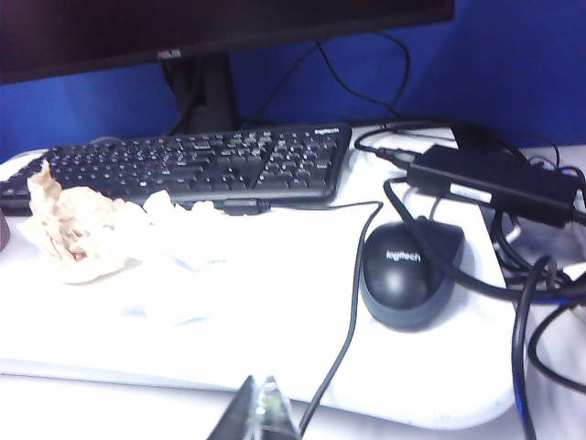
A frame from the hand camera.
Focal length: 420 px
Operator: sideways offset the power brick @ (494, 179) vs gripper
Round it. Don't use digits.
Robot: Seventeen centimetres right
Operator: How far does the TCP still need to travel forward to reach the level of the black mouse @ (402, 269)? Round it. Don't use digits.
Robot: Thirteen centimetres
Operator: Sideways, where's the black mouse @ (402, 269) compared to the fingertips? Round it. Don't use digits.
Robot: Seven centimetres right
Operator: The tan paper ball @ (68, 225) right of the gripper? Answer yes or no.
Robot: No
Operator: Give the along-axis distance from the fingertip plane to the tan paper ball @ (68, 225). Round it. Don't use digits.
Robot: Twenty-three centimetres
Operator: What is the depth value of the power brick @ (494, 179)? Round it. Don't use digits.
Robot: Thirty-four centimetres
